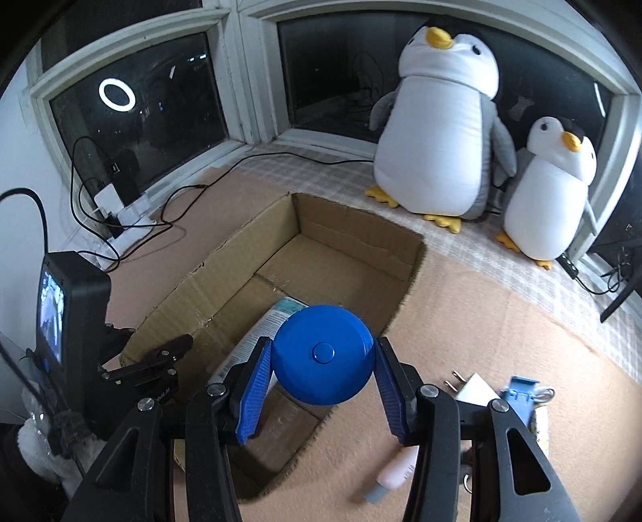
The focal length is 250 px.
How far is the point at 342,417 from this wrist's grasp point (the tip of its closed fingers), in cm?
9.6

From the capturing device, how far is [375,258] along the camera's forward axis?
261 millimetres

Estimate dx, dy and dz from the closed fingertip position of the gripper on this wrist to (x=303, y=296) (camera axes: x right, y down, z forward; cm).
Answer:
(-2.0, -1.9, 12.1)

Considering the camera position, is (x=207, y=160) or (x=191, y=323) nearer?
(x=191, y=323)

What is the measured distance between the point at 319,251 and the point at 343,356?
191 millimetres

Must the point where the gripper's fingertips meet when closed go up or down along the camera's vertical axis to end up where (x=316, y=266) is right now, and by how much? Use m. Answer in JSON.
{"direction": "up", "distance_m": 0.051}

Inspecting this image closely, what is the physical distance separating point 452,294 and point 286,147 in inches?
18.04

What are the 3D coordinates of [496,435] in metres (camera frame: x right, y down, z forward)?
(0.051, 0.045, 0.048)

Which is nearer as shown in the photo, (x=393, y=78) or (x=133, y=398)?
(x=133, y=398)

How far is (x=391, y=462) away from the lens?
146mm

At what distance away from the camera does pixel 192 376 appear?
204 millimetres

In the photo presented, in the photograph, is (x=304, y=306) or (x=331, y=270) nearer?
(x=304, y=306)

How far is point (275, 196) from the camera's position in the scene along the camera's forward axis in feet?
1.211

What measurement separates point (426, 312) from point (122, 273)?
1.420ft

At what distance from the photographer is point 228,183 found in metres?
0.418

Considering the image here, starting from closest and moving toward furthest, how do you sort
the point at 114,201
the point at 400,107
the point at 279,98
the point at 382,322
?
the point at 382,322
the point at 400,107
the point at 114,201
the point at 279,98

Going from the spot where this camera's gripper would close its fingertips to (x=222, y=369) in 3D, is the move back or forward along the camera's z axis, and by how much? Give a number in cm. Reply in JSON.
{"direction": "forward", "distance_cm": 4.8}

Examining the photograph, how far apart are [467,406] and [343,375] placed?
5.5 cm

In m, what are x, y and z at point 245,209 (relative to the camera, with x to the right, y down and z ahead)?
(-0.118, -0.107, 0.359)

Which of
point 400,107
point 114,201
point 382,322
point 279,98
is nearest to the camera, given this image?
point 382,322

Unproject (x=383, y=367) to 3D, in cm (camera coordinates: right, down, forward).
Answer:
(2.5, 3.6, 9.4)

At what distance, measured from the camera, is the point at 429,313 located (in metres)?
0.235

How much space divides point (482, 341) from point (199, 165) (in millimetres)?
593

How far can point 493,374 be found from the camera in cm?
18.7

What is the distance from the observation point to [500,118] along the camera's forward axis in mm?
205

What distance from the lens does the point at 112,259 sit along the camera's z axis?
0.298 m

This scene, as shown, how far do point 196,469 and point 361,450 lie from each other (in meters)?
0.167
